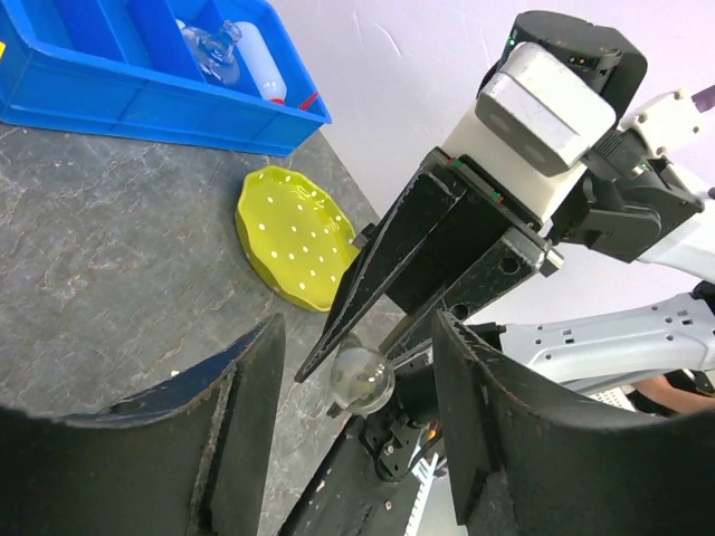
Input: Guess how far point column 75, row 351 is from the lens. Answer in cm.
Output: About 29.7 centimetres.
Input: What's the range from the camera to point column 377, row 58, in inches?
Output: About 27.2 inches.
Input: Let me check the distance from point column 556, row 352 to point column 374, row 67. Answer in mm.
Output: About 514 millimetres.
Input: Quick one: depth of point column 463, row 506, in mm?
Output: About 105 millimetres.
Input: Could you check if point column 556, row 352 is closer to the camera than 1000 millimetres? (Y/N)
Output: Y.
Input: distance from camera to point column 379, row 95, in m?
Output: About 0.710 metres.
